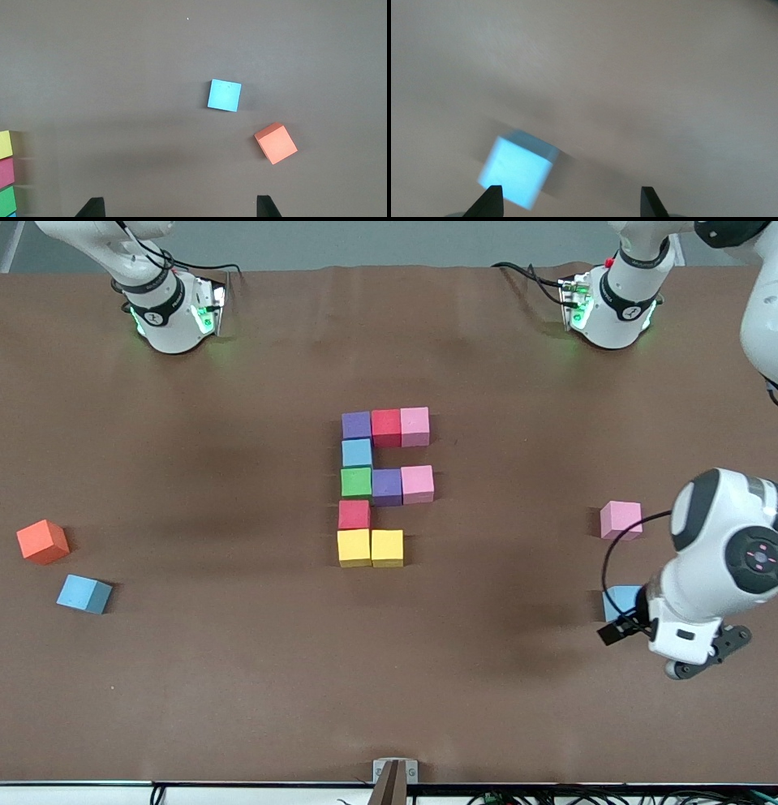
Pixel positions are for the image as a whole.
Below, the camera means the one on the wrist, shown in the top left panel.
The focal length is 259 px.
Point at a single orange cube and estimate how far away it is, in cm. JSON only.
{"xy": [276, 143], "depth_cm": 53.8}
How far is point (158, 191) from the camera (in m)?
0.609
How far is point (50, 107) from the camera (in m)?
0.600
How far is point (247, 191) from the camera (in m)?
0.606
